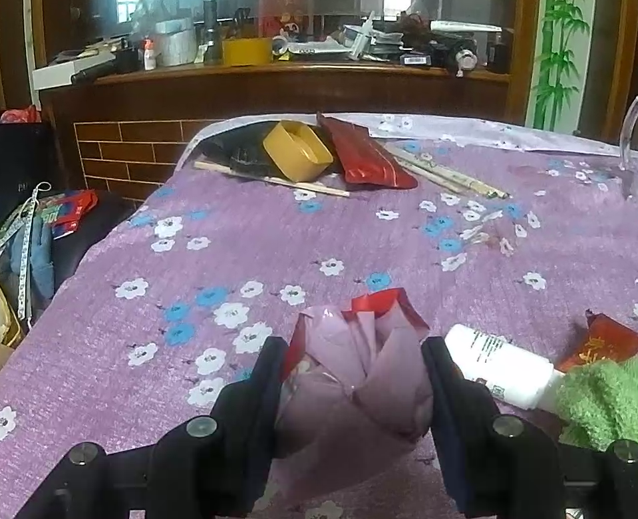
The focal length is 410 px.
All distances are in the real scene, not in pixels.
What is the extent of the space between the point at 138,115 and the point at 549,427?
96.9 centimetres

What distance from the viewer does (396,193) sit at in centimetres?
41.4

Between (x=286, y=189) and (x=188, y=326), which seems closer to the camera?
(x=188, y=326)

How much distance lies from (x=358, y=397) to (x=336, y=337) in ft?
0.053

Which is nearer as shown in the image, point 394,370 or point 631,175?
point 394,370

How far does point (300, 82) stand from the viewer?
74.8 centimetres

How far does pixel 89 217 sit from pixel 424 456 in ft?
2.969

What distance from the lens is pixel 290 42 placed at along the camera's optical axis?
783 millimetres

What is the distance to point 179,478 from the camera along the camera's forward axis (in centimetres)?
6.3

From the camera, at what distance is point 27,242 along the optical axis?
0.750 meters

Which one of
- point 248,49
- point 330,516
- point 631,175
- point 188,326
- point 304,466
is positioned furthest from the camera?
point 248,49

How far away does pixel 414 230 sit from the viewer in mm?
351

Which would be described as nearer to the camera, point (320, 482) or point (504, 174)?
point (320, 482)

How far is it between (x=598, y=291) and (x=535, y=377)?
151mm

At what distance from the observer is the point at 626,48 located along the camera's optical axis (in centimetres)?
60.7

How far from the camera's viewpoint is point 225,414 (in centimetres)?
8.4

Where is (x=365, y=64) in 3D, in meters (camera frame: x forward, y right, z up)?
(0.723, 0.085, 0.375)

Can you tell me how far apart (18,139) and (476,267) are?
110.0cm

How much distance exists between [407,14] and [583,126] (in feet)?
1.699

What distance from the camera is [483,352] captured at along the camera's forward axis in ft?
0.635

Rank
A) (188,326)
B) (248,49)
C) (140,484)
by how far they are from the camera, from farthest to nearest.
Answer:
1. (248,49)
2. (188,326)
3. (140,484)

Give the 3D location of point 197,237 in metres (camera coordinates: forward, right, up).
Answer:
(0.340, -0.104, 0.018)

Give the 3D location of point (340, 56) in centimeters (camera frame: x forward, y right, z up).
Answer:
(76.5, 3.7, 41.6)
